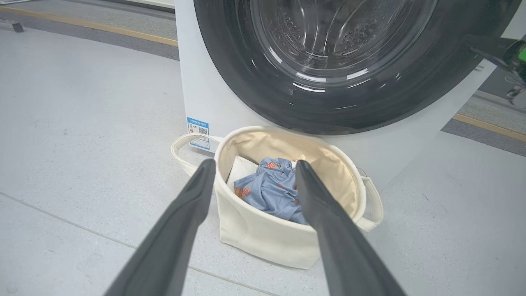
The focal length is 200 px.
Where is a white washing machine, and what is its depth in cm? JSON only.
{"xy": [355, 72], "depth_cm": 40.0}
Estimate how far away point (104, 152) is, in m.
0.66
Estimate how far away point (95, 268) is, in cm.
42.0
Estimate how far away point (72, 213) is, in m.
0.50
